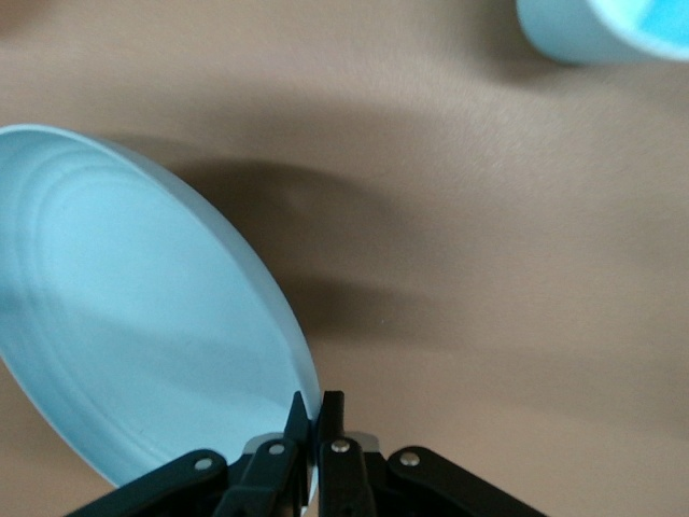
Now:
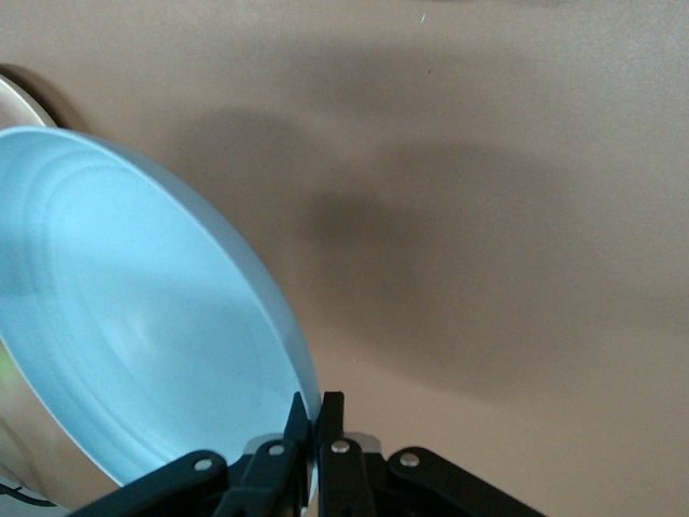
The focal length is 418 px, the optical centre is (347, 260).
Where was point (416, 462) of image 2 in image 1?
on the gripper
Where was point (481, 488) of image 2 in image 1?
on the gripper
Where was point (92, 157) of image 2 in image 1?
moved
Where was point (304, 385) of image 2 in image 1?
moved
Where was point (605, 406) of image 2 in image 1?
hidden
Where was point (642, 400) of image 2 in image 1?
hidden
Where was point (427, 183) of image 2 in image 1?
out of view
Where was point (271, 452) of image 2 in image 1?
on the gripper
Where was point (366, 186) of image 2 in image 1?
out of view
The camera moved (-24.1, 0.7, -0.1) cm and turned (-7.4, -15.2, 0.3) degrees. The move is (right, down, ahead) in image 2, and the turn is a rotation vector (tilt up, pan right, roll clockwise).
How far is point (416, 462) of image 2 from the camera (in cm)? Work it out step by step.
In image 1: it moves with the camera, so can't triangulate
Depth ≈ 10.6 cm
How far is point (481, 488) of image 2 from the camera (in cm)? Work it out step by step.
In image 1: it moves with the camera, so can't triangulate
Depth ≈ 9.7 cm
